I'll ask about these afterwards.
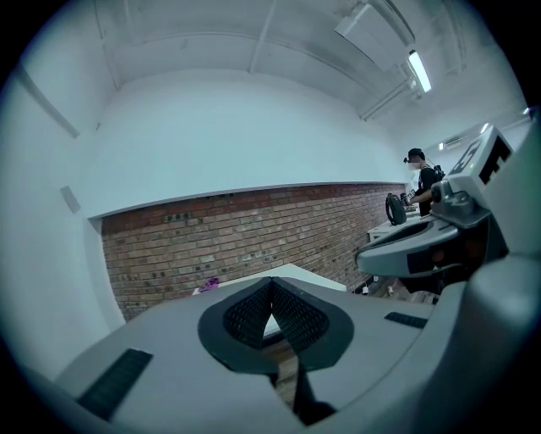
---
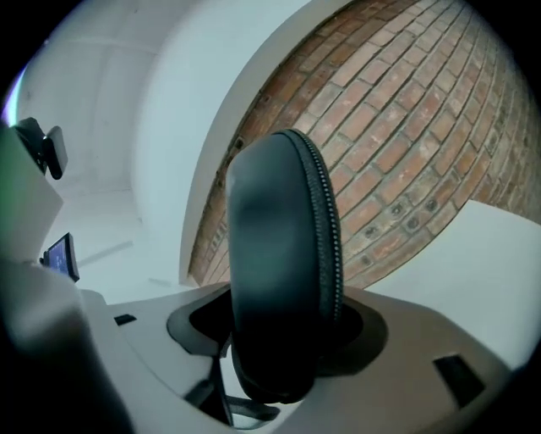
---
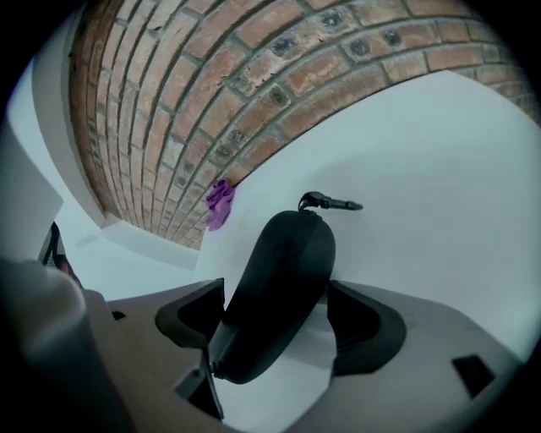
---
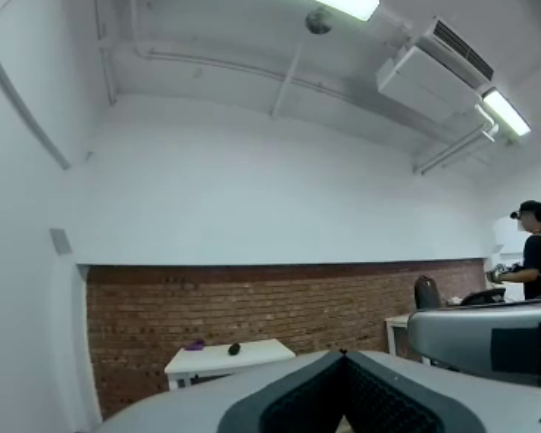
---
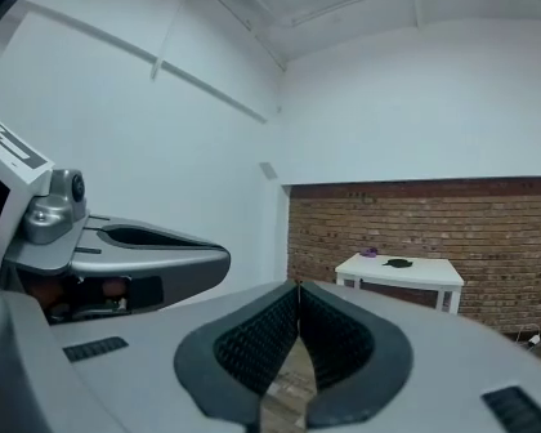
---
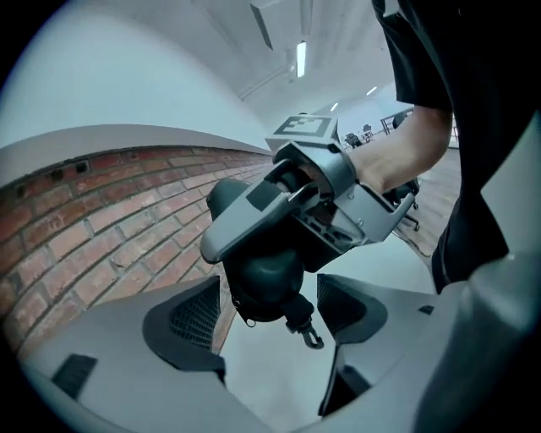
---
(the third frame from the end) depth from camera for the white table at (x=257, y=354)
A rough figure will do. 57 inches
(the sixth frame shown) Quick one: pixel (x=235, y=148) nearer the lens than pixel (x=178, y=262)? nope
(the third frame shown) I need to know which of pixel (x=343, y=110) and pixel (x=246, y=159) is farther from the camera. pixel (x=246, y=159)
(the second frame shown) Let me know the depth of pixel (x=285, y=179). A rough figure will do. 3 inches
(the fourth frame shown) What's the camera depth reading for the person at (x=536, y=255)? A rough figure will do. 34 inches
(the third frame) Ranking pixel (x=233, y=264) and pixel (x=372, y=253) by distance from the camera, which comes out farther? pixel (x=233, y=264)
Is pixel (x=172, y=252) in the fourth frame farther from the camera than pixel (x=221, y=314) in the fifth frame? yep
